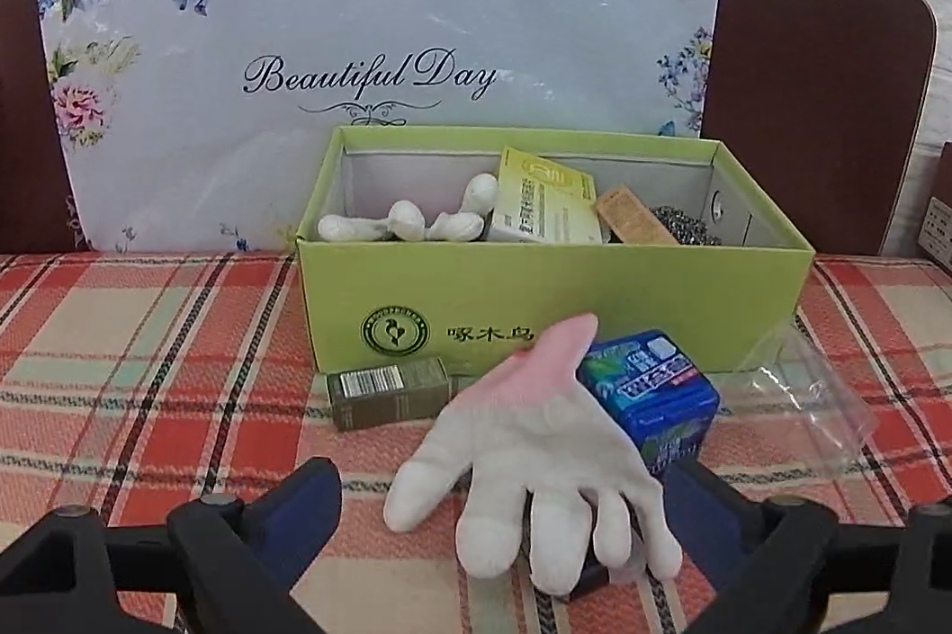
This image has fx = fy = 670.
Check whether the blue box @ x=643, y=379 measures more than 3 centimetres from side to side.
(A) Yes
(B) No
A
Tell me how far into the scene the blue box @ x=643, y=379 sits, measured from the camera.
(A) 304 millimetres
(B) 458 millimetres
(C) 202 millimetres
A
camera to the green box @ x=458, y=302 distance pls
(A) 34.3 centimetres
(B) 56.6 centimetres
A
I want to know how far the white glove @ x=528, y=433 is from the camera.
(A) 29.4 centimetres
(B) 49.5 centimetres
A
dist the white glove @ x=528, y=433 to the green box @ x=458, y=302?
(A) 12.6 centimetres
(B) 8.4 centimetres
B
